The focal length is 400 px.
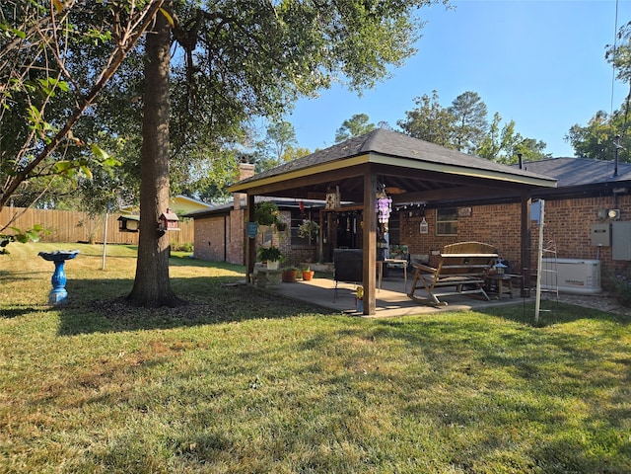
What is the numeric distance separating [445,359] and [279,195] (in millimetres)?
7146

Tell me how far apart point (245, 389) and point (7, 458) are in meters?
1.60

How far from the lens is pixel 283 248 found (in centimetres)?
1611

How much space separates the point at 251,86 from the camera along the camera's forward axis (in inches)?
339

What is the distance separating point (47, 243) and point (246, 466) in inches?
1027

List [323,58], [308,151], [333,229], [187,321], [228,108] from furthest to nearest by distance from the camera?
1. [308,151]
2. [333,229]
3. [228,108]
4. [323,58]
5. [187,321]

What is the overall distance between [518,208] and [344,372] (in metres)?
9.12

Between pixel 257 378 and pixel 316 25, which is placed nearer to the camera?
pixel 257 378

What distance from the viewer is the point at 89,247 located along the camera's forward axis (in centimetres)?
2242

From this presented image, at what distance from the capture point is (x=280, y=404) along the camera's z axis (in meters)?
3.08

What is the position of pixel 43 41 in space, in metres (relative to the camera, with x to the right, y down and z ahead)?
(-1.10, -0.79, 1.61)

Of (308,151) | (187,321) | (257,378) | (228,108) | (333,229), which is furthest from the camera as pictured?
(308,151)

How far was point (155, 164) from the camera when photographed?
6781mm

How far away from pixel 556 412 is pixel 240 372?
2.66m

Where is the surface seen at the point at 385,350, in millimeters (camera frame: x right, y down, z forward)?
(800, 1281, 4484)

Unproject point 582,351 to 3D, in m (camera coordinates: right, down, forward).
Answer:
(3.13, 1.34, 4.64)

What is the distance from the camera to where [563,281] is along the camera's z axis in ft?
30.4

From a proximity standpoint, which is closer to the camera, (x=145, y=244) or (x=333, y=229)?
(x=145, y=244)

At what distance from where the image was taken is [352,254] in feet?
23.9

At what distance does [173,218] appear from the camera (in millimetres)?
6738

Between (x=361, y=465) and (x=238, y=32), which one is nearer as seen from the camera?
(x=361, y=465)

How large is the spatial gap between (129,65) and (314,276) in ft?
25.7

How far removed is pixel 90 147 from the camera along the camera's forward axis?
1.43 m
